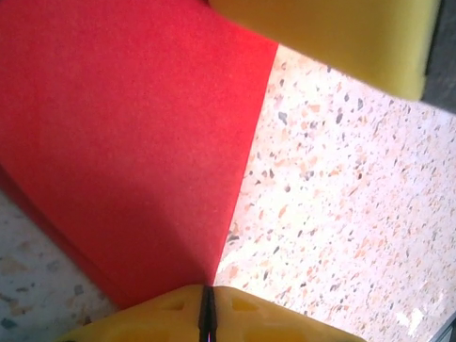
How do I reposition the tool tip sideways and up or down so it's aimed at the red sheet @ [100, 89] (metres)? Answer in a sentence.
I'd say 0.019 meters left and 0.057 meters up.

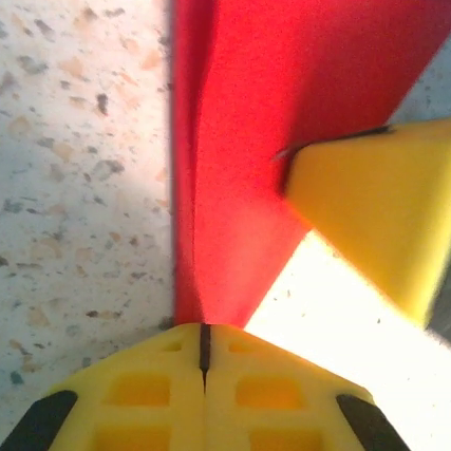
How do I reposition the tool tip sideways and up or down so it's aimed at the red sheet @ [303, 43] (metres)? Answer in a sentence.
I'd say 0.022 meters right and 0.062 meters up.

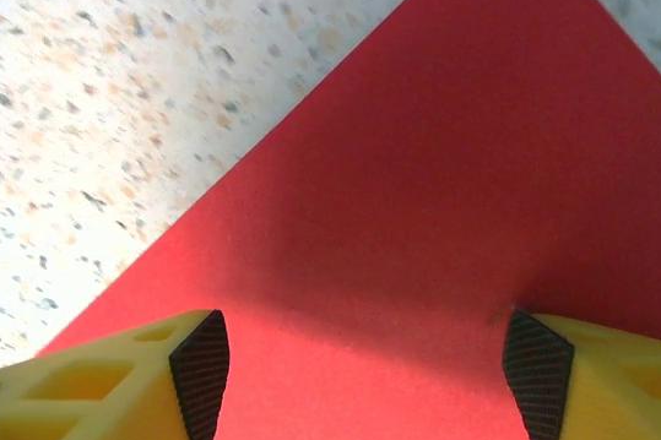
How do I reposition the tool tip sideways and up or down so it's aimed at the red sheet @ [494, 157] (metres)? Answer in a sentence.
I'd say 0.022 meters right and 0.034 meters up.

